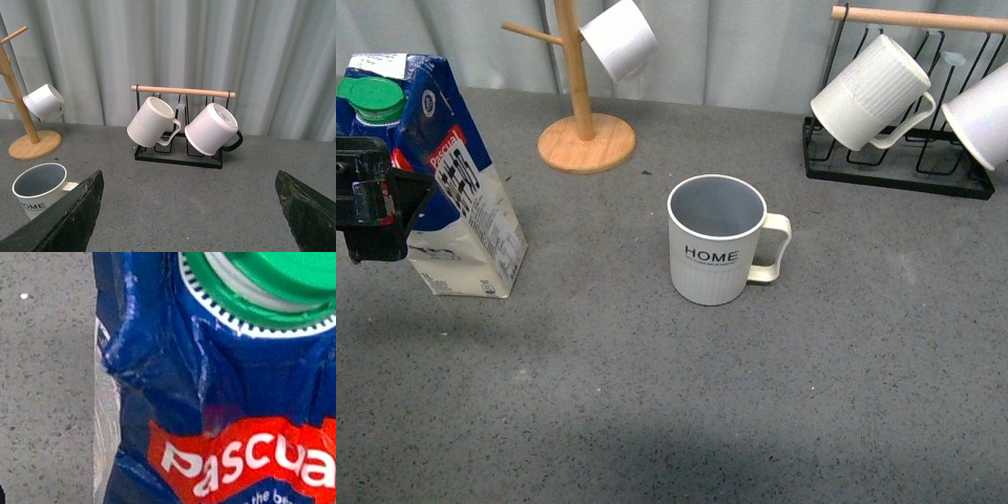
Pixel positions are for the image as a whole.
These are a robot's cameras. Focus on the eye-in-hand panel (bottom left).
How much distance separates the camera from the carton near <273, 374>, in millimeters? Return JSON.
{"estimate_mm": 87}

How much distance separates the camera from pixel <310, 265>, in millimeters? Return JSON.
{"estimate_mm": 73}

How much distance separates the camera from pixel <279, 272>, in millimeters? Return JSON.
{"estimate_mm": 71}

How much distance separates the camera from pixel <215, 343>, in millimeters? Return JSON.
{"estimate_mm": 83}

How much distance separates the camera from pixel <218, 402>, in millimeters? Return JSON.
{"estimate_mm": 85}

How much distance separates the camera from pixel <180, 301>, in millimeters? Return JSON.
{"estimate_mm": 81}

